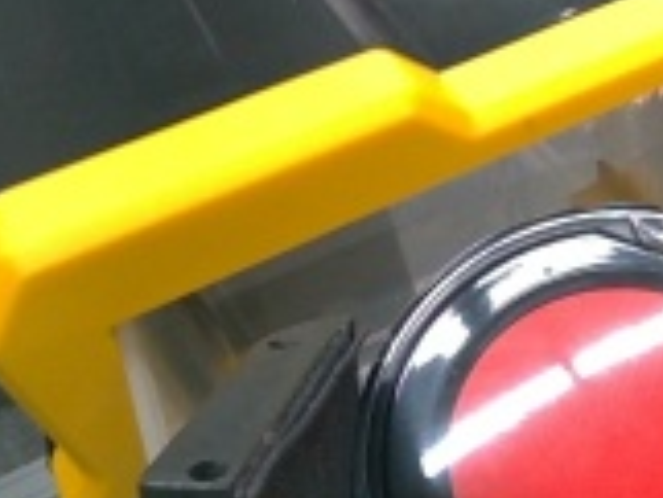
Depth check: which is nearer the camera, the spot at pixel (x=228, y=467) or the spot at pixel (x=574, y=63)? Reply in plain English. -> Should be the spot at pixel (x=228, y=467).
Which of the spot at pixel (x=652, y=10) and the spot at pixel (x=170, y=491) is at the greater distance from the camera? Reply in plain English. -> The spot at pixel (x=652, y=10), by depth.
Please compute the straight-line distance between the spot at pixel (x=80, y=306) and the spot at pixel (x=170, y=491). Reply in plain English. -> 6.7 cm or so.
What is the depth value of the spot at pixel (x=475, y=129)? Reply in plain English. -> I'd estimate 13.8 cm.
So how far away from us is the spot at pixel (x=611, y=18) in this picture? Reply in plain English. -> I'd say 14.7 cm.
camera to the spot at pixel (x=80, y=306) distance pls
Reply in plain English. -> Somewhere near 13.3 cm.
